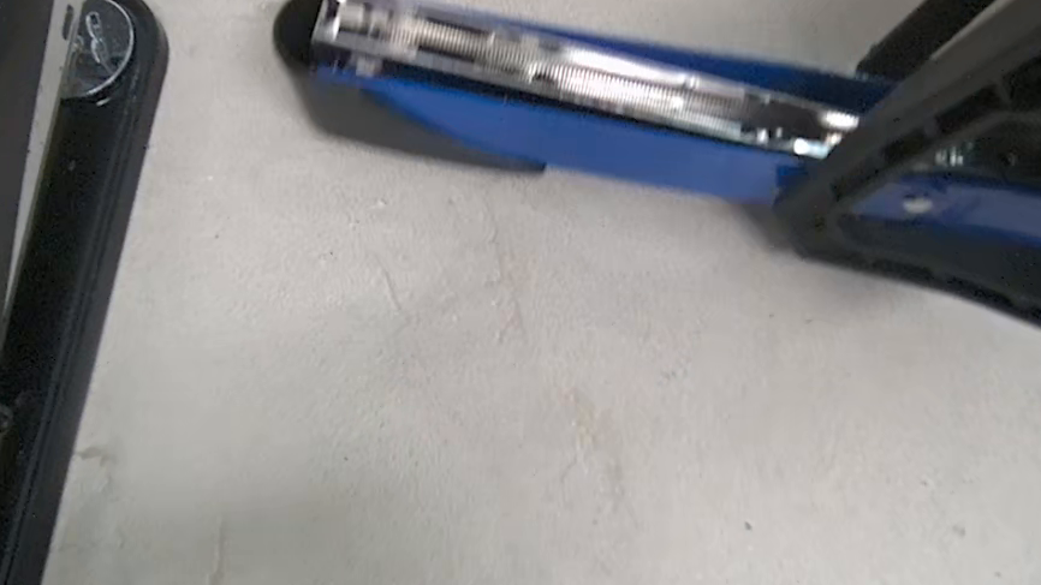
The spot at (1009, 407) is zero centimetres above the tabletop.
